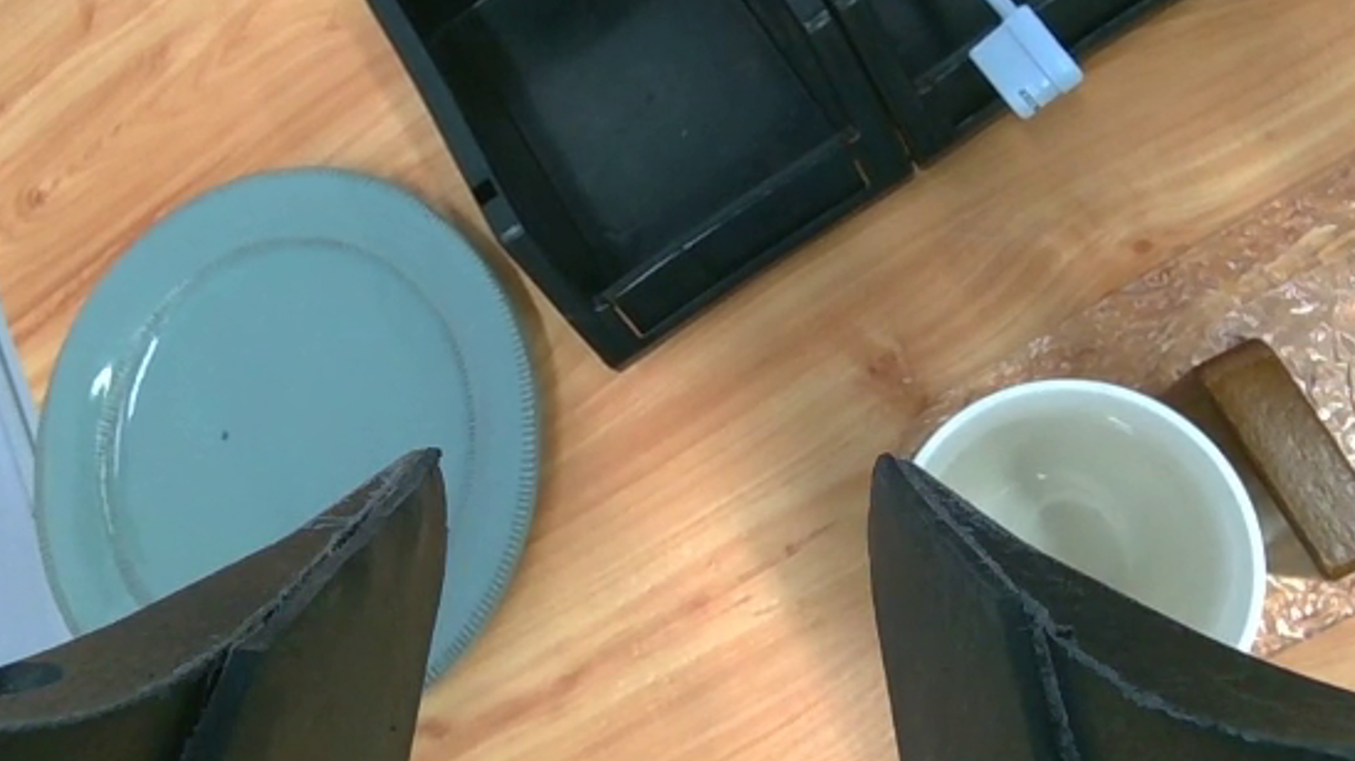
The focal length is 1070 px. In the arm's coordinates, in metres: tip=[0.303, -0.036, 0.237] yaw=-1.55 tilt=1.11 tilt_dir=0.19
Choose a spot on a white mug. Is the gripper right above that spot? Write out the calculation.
White mug: pixel (1071, 455)
Spot straight below the gripper: (865, 527)
Offset right in the picture ≈ 0.062 m
Offset up in the picture ≈ 0.016 m
Picture right, in the arm's axes = (cos(yaw), sin(yaw)) = (cos(-1.55), sin(-1.55)) = (0.021, -1.000)
Picture up, in the arm's axes = (-sin(yaw), cos(yaw)) = (1.000, 0.021)
Move = offset right × picture right + offset up × picture up = 0.062 × (0.021, -1.000) + 0.016 × (1.000, 0.021) = (0.017, -0.062) m
New position = tip + move = (0.303, -0.036) + (0.017, -0.062) = (0.320, -0.098) m
Distance to move = √(0.017² + (-0.062)²) = 0.064 m
Lined up (within 0.02 m)? 0.064 ≥ 0.02, so no
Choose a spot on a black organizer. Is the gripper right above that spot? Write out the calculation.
Black organizer: pixel (686, 28)
Spot straight below the gripper: (865, 527)
Offset right in the picture ≈ -0.062 m
Offset up in the picture ≈ 0.186 m
Picture right, in the arm's axes = (cos(yaw), sin(yaw)) = (cos(-1.55), sin(-1.55)) = (0.021, -1.000)
Picture up, in the arm's axes = (-sin(yaw), cos(yaw)) = (1.000, 0.021)
Move = offset right × picture right + offset up × picture up = -0.062 × (0.021, -1.000) + 0.186 × (1.000, 0.021) = (0.185, 0.066) m
New position = tip + move = (0.303, -0.036) + (0.185, 0.066) = (0.488, 0.030) m
Distance to move = √(0.185² + 0.066²) = 0.196 m
Lined up (within 0.02 m)? 0.196 ≥ 0.02, so no
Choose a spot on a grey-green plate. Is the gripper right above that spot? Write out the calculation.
Grey-green plate: pixel (293, 349)
Spot straight below the gripper: (865, 527)
Offset right in the picture ≈ -0.222 m
Offset up in the picture ≈ 0.069 m
Picture right, in the arm's axes = (cos(yaw), sin(yaw)) = (cos(-1.55), sin(-1.55)) = (0.021, -1.000)
Picture up, in the arm's axes = (-sin(yaw), cos(yaw)) = (1.000, 0.021)
Move = offset right × picture right + offset up × picture up = -0.222 × (0.021, -1.000) + 0.069 × (1.000, 0.021) = (0.064, 0.223) m
New position = tip + move = (0.303, -0.036) + (0.064, 0.223) = (0.367, 0.187) m
Distance to move = √(0.064² + 0.223²) = 0.232 m
Lined up (within 0.02 m)? 0.232 ≥ 0.02, so no
